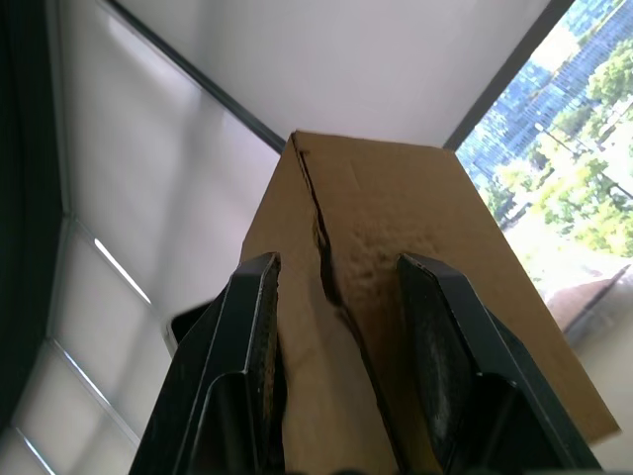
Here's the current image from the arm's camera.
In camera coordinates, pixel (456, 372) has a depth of 67 mm.
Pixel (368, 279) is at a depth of 99 mm.
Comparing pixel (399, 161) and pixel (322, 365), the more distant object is pixel (399, 161).
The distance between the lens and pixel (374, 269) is 102 mm.
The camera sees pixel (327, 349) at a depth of 98 mm.
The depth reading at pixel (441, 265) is 89 mm.
